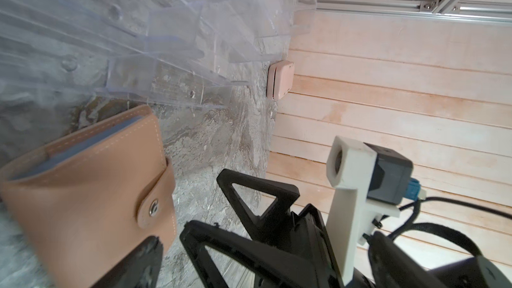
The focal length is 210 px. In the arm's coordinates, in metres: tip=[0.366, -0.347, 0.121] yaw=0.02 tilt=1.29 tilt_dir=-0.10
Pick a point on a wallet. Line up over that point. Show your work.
Wallet: at (86, 192)
Spot straight below the gripper: (90, 190)
Gap right in the picture ≈ -0.002 m
Gap up in the picture ≈ 0.001 m
Picture right, in the arm's axes = (cos(yaw), sin(yaw)) = (cos(0.02), sin(0.02)) = (1.000, 0.020)
Picture up, in the arm's axes = (-sin(yaw), cos(yaw)) = (-0.020, 1.000)
Move = gap right * picture right + gap up * picture up = -0.002 * (1.000, 0.020) + 0.001 * (-0.020, 1.000) = (-0.002, 0.001) m
Goal = tip + move = (0.366, -0.347) + (-0.002, 0.001) = (0.364, -0.346) m
Distance to move = sqrt((-0.002)^2 + 0.001^2) = 0.002 m
Lined up before moving (within 0.02 m)? 0.002 < 0.02, so yes
